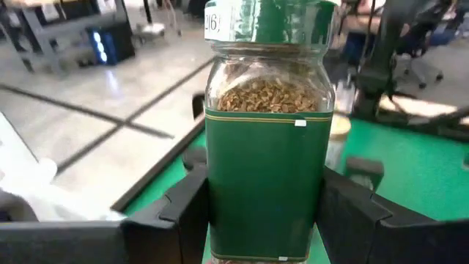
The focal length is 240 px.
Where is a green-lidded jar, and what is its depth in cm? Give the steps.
Position in the image: (269, 107)
Endpoints: (206, 132), (328, 132)
Span in the image = 328 − 206 = 122 px
Physical span ≈ 4.1 cm
Depth = focal length × physical span ÷ span in the image = 240 × 4.1 ÷ 122 = 8.1 cm
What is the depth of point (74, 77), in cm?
297.0
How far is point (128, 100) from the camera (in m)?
2.47
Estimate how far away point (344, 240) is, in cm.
7.2
